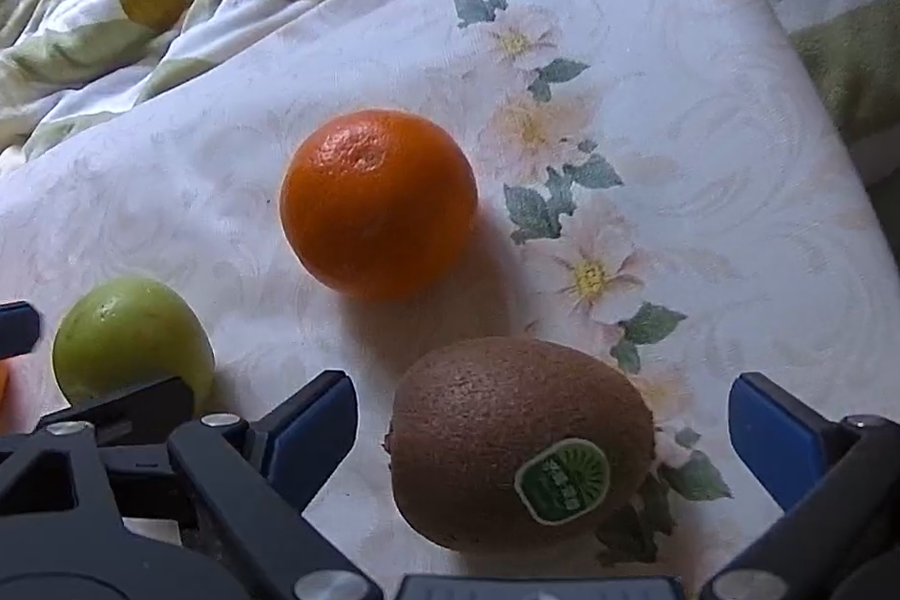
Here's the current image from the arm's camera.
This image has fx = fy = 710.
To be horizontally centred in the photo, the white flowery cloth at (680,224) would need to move left.
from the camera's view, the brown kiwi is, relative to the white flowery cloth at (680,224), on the left.
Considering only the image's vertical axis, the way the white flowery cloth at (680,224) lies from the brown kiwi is up.
